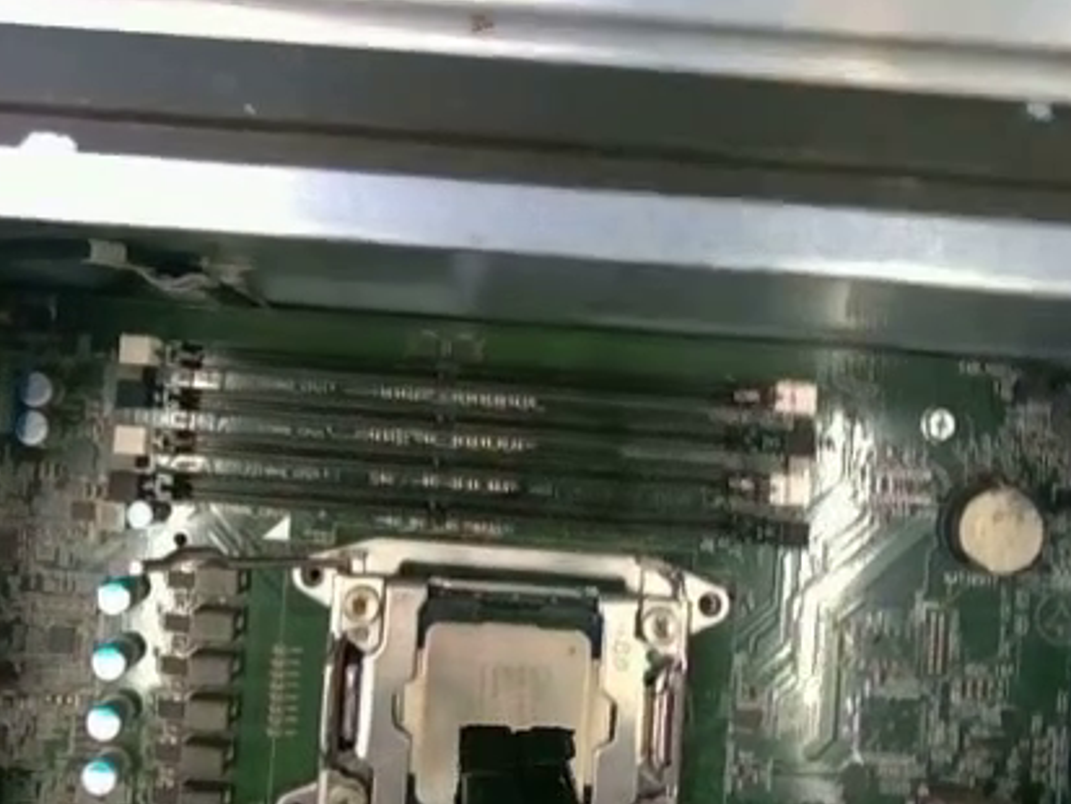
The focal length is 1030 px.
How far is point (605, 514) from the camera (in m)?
0.243
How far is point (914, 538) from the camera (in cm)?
24.4
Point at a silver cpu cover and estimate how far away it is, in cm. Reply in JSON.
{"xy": [455, 636], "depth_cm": 23.5}
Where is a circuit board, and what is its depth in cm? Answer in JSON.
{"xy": [893, 706], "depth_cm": 24.2}
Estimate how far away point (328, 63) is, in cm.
9.7
